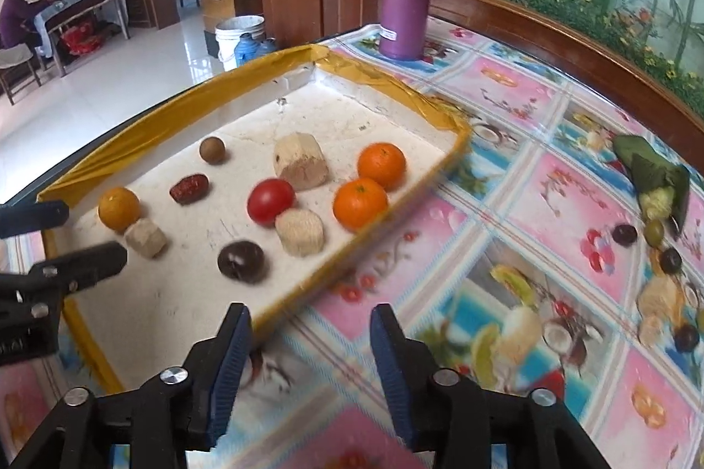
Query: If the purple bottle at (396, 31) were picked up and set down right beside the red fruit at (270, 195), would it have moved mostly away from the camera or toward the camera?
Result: toward the camera
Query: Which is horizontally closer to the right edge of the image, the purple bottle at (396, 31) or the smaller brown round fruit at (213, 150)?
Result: the purple bottle
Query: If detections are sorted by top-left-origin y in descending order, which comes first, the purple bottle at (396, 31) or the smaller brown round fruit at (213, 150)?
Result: the smaller brown round fruit
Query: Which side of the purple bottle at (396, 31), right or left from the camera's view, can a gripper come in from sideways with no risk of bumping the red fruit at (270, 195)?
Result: right
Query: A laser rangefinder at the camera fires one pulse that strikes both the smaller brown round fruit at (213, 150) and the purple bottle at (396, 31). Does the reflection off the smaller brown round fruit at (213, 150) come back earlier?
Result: yes
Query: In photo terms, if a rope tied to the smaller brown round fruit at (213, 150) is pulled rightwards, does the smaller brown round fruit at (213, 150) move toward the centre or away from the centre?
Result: toward the centre
